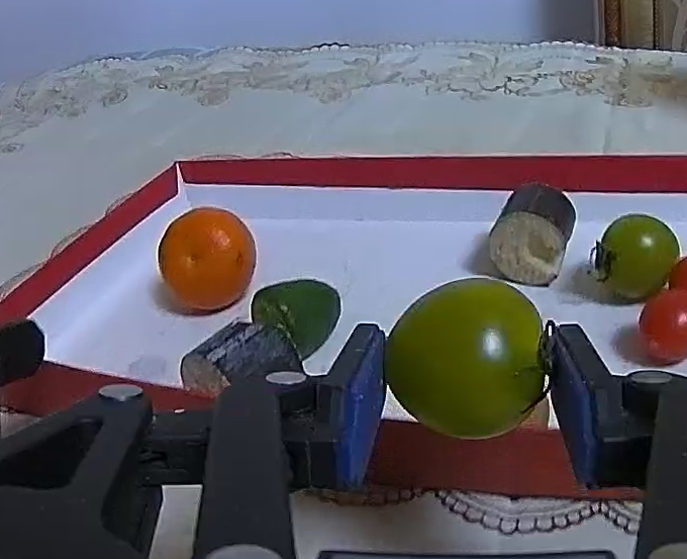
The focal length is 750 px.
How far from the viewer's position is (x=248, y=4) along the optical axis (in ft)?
3.551

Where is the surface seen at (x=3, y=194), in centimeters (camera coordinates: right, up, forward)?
(-26.2, 5.5, 53.5)

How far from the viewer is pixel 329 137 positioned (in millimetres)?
541

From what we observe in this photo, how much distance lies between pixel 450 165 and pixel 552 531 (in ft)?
0.715

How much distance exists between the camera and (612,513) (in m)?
0.212

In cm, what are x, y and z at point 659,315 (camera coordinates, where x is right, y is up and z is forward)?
(11.4, -1.6, 25.9)

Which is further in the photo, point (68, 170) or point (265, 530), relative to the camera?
point (68, 170)

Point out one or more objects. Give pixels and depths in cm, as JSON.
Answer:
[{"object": "green tomato", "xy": [466, 358], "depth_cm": 13.3}]

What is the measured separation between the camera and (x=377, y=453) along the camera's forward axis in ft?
0.745

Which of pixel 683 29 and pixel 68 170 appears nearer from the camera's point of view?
pixel 68 170

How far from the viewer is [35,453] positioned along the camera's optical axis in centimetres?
8.3

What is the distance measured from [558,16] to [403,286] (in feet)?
2.593

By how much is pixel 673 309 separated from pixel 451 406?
0.518ft

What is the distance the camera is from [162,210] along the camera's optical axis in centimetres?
42.2

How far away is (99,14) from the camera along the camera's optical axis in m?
1.148

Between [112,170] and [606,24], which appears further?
[606,24]

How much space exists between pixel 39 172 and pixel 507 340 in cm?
52.1

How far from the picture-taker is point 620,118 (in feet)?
1.635
